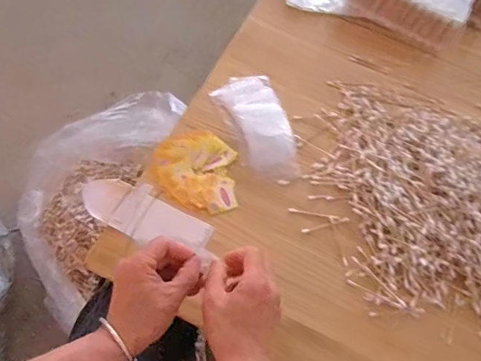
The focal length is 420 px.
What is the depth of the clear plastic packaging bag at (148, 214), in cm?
55.6
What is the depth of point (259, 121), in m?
0.619
